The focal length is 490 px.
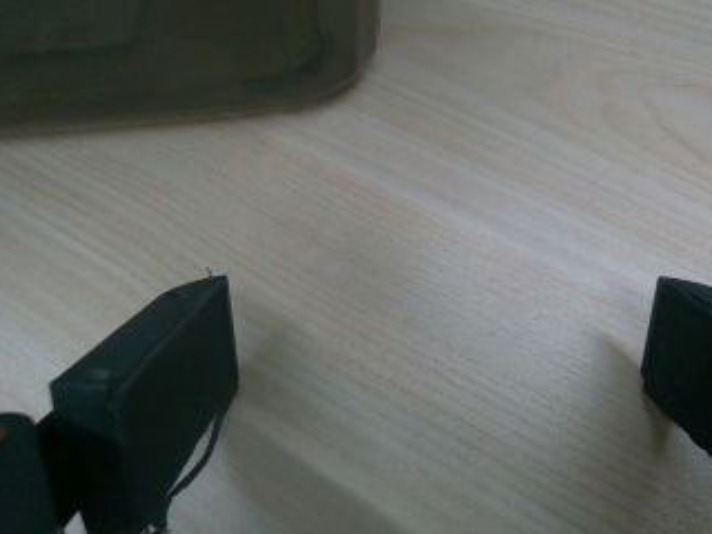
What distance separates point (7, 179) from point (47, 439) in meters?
0.103

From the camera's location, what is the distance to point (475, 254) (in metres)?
0.114

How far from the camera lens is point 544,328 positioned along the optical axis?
0.340ft

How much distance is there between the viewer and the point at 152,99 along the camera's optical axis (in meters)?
0.145

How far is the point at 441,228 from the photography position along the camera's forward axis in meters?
0.118

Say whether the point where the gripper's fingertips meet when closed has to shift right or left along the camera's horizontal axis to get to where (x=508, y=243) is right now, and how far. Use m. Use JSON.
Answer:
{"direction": "right", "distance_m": 0.018}

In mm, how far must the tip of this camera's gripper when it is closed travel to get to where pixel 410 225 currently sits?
19

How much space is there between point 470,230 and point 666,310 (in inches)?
1.99

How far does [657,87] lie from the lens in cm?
13.5

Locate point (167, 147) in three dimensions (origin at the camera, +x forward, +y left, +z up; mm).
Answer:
(137, 51, 33)

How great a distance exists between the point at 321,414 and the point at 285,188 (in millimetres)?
59

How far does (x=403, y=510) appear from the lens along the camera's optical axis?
8.9cm

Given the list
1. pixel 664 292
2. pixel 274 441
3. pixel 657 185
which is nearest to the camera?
pixel 664 292

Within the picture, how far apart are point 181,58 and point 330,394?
0.374 ft

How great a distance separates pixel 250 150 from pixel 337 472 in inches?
3.37

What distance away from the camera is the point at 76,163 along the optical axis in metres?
0.136

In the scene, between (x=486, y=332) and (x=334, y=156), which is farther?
(x=334, y=156)

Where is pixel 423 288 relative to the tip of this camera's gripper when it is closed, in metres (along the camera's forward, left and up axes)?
(0.000, 0.003, 0.002)

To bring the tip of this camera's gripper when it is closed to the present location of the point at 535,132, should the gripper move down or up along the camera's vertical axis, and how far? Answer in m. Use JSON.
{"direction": "up", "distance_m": 0.044}

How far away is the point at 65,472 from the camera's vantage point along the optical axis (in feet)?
0.200

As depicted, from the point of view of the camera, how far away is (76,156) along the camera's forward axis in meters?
0.137

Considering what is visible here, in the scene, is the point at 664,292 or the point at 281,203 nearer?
the point at 664,292

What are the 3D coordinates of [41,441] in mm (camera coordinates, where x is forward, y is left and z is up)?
(60, 37, -21)

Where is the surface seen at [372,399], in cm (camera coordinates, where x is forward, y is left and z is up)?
(10.0, -0.4, -2.7)

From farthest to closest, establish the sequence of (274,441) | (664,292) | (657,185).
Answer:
1. (657,185)
2. (274,441)
3. (664,292)

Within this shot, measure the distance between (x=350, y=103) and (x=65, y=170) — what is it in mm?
79

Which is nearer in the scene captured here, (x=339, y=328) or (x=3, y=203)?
(x=339, y=328)
